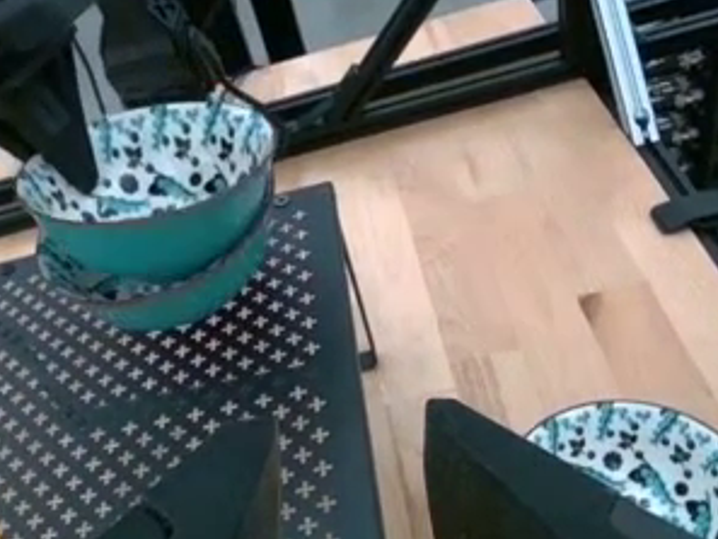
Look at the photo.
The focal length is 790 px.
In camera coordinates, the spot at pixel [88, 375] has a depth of 38 cm.
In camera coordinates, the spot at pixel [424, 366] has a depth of 54 cm.
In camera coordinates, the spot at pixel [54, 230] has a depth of 34 cm.
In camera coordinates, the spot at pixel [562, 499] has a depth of 8 cm.
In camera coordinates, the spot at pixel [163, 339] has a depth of 39 cm.
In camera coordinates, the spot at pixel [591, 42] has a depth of 71 cm.
